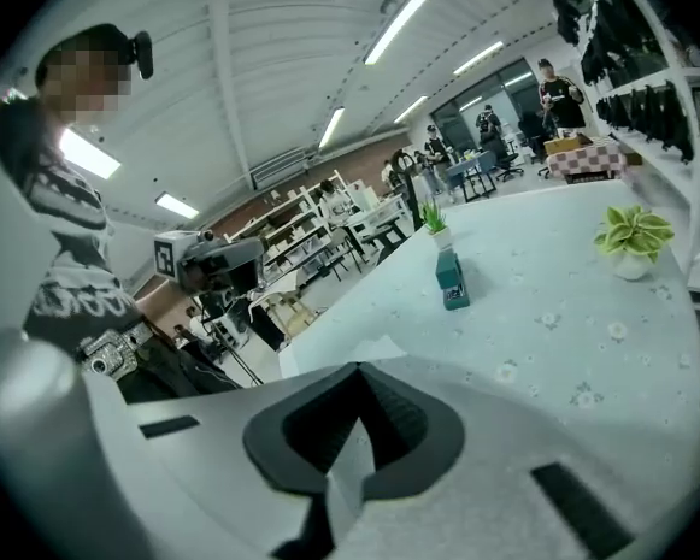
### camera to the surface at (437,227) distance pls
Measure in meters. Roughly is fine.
0.4 meters

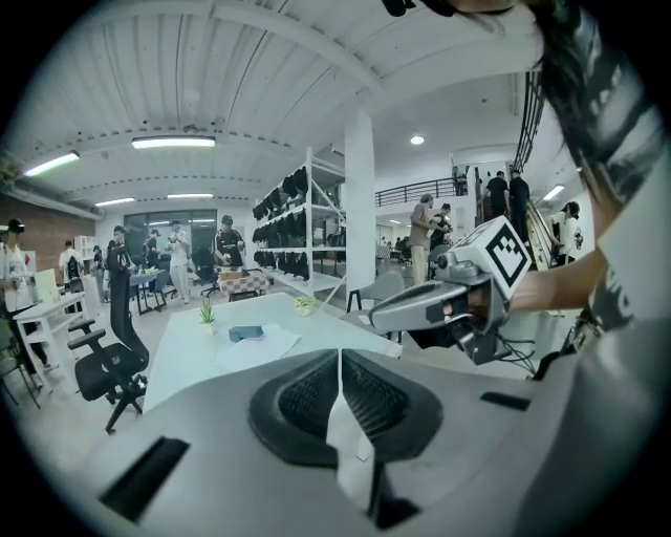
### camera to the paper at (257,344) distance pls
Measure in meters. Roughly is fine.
0.4 meters

